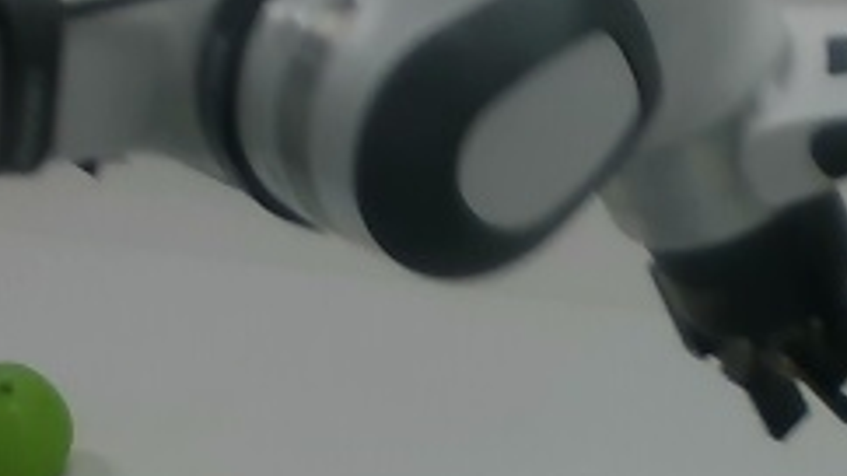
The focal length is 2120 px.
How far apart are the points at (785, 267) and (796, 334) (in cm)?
4.7
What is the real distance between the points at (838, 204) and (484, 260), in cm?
16.5
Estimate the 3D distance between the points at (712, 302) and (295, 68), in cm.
19.3
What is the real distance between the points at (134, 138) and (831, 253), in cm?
25.3
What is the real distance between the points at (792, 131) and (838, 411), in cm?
13.6
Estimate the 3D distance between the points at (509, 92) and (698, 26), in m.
0.088
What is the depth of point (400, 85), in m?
0.638
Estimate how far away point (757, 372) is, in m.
0.895
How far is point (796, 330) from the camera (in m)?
0.806
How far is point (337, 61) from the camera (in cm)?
64.9
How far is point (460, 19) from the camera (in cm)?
64.3
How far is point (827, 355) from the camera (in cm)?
80.1
